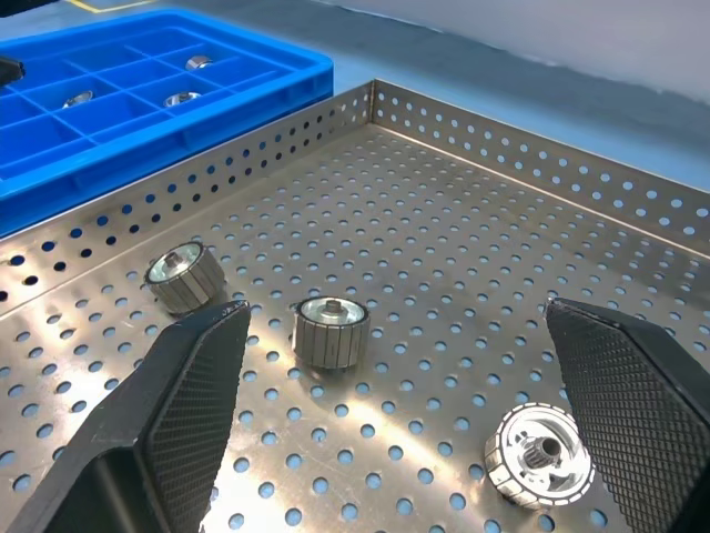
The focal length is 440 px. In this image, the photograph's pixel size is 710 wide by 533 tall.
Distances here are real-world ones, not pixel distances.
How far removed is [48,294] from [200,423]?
243mm

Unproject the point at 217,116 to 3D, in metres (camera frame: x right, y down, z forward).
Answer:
(-0.093, -0.105, 0.311)

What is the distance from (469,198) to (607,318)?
0.919 feet

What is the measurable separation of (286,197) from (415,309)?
0.14 m

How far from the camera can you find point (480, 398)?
223 millimetres

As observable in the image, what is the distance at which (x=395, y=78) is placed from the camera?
0.52 m

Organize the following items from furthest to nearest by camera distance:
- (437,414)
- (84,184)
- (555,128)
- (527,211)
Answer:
(555,128)
(527,211)
(84,184)
(437,414)

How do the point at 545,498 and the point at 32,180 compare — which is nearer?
the point at 545,498

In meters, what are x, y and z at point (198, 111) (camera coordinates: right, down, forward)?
(-0.107, -0.107, 0.308)

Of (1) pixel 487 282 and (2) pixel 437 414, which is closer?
(2) pixel 437 414

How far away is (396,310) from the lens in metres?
0.26

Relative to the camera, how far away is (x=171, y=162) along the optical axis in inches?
11.90

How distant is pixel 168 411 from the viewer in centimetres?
6.2

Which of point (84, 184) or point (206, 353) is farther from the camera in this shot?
point (84, 184)

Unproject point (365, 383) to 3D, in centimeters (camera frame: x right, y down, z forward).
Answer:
(0.8, 6.1, 22.4)

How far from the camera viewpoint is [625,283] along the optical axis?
0.28 metres

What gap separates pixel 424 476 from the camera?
19.2 cm

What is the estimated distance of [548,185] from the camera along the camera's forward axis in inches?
13.95

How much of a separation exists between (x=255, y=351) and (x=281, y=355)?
1.4 cm

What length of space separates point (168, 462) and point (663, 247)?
0.36 m

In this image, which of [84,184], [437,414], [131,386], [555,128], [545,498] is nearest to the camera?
[131,386]

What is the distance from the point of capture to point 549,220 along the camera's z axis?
33.2cm

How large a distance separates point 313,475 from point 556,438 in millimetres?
104
